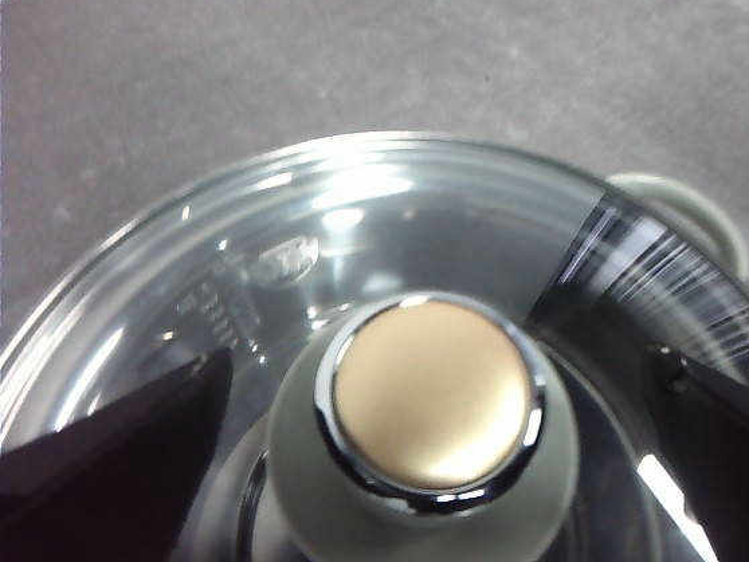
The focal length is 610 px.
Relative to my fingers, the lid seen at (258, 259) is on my left.
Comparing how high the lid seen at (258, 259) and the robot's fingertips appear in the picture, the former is higher.
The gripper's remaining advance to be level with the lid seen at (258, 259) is 8.9 cm.
